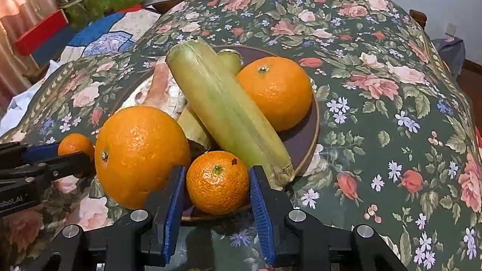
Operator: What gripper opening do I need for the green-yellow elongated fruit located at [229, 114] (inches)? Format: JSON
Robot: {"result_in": 1.3}
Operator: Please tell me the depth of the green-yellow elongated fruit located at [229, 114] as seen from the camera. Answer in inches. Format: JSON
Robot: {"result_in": 5.2}
